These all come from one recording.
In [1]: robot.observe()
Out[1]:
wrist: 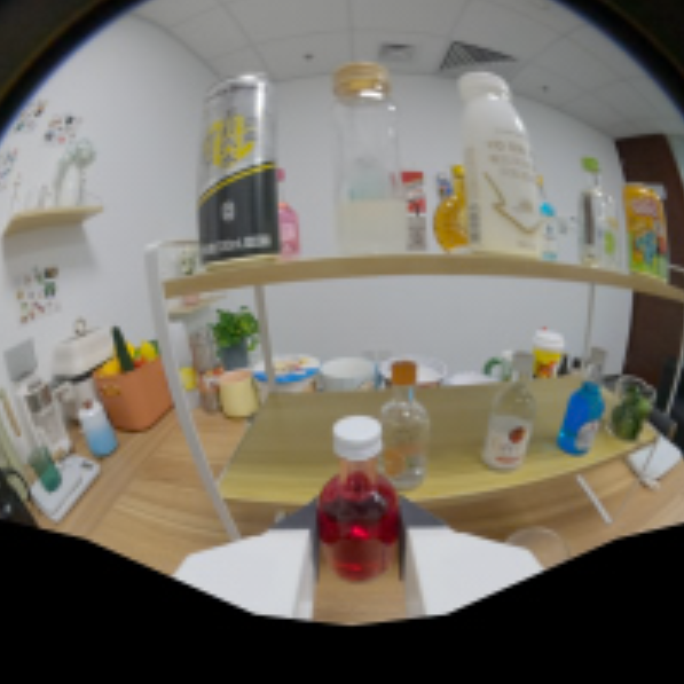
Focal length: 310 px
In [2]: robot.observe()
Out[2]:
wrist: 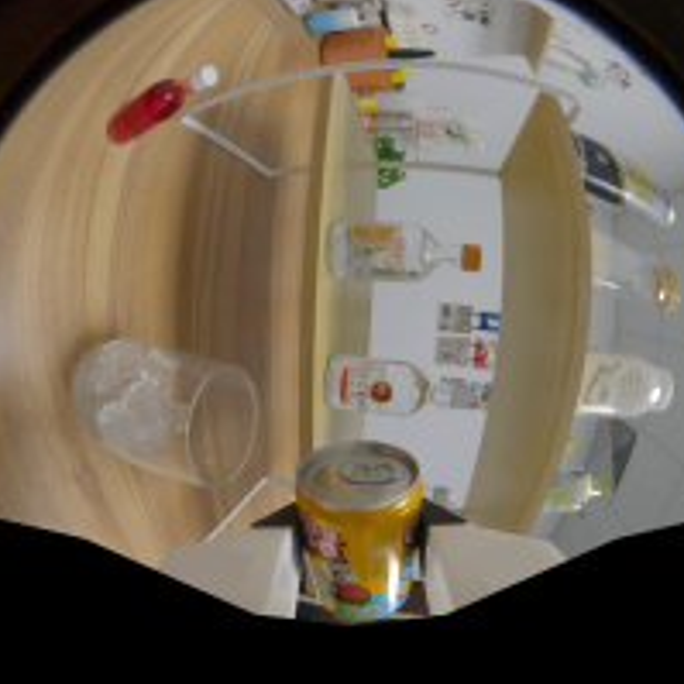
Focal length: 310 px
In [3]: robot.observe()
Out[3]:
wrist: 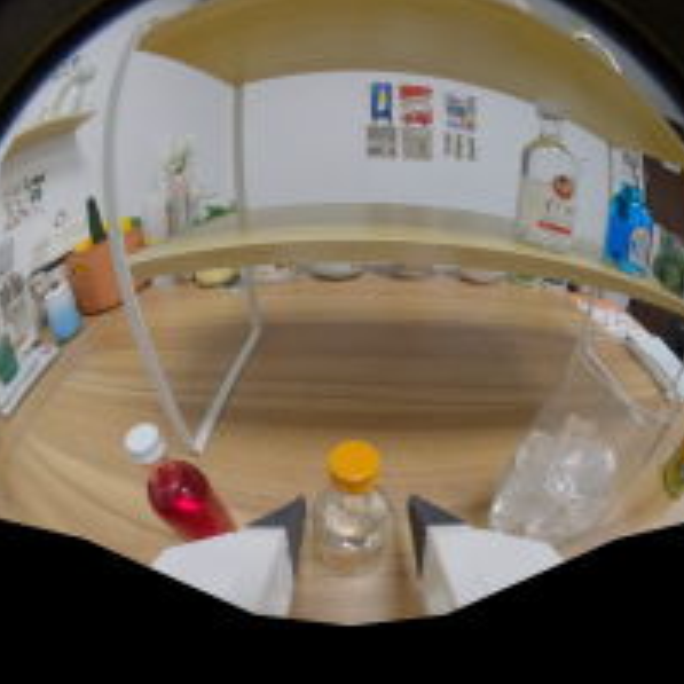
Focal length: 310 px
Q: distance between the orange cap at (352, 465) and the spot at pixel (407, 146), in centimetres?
About 196.0 centimeters
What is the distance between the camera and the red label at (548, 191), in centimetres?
About 11.4 centimeters
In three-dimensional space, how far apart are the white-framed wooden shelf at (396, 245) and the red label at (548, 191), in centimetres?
About 9.4 centimeters
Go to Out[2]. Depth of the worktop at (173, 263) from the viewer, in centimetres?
About 24.5 centimeters
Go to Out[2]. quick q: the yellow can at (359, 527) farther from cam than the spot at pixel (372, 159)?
No
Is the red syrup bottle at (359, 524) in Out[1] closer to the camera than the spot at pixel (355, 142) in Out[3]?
Yes
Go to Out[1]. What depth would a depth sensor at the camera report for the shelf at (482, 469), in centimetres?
About 21.5 centimeters
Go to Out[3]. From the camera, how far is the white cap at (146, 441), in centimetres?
About 10.2 centimeters
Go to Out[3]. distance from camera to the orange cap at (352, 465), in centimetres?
About 9.9 centimeters
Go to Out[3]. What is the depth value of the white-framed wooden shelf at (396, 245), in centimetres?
About 12.2 centimeters
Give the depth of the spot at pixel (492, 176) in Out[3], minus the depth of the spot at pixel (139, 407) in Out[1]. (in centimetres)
102.3 centimeters
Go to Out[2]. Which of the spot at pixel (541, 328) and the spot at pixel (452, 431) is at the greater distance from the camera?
The spot at pixel (452, 431)
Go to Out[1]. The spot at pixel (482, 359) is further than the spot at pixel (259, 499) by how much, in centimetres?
About 185.5 centimeters
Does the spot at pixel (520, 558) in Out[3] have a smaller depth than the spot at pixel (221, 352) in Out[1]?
Yes
